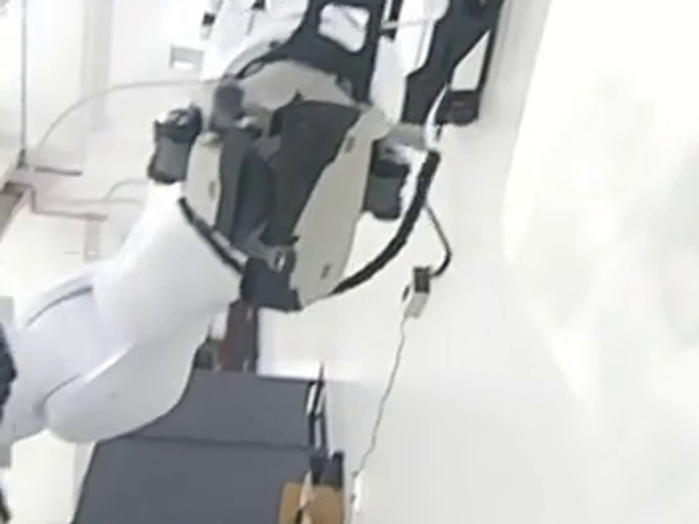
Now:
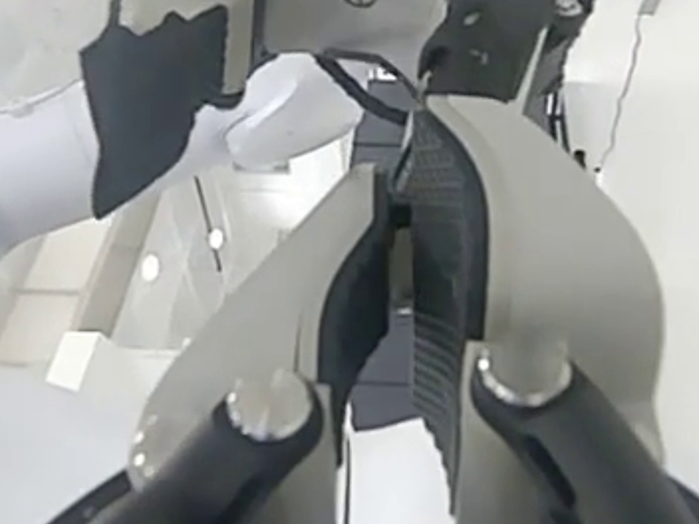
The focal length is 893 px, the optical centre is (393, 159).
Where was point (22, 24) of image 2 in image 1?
out of view
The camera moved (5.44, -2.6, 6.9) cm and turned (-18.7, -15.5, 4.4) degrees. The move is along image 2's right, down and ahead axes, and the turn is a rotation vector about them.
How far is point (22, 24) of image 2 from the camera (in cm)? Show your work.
Match in image 1: out of view, so can't triangulate
Estimated depth ≈ 649.9 cm
